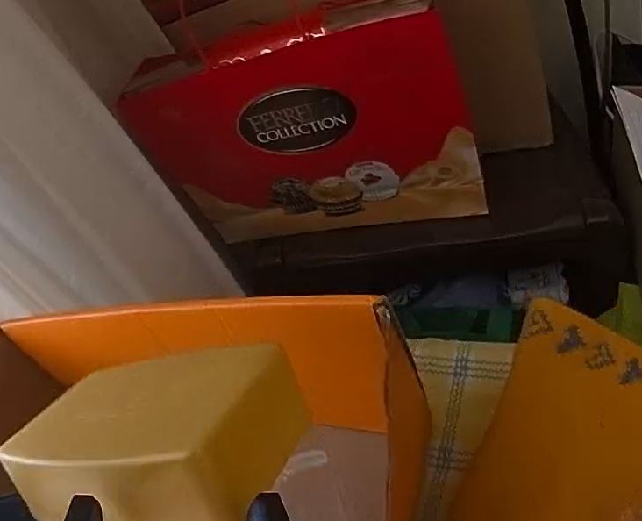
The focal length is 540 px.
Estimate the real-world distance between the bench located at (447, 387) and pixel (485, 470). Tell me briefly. Approximately 6.3 cm.
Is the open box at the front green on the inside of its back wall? No, it's orange.
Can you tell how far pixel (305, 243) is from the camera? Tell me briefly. 63.0 cm, roughly.
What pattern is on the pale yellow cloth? It has a plaid pattern of crossing dark lines.
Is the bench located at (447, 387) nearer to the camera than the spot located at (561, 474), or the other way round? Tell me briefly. It looks like the spot located at (561, 474) is nearer.
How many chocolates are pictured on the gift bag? There are three chocolates pictured on it.
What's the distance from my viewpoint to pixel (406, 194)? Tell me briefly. Approximately 56.7 cm.
